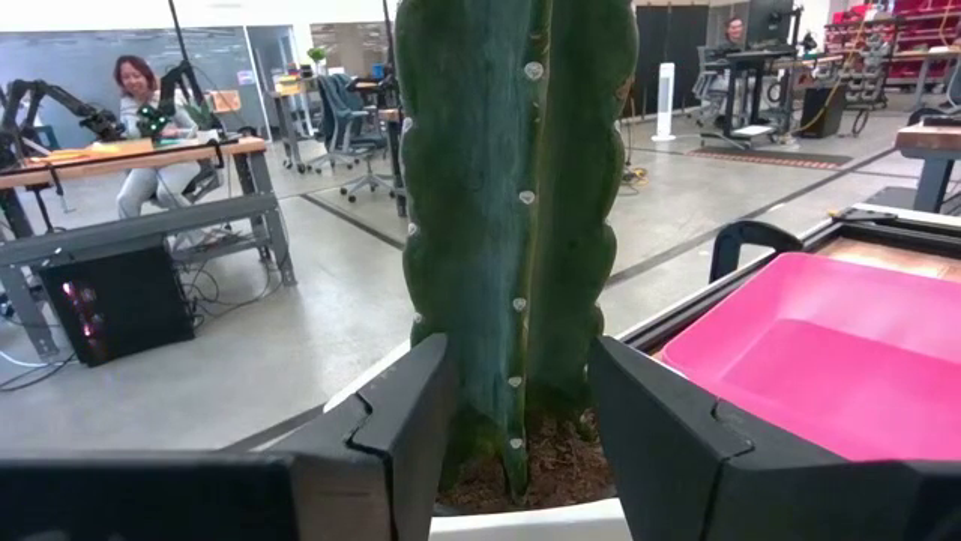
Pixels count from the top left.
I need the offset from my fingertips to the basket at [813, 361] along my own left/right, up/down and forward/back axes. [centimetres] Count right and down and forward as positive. [27.9, 16.1, 27.8]
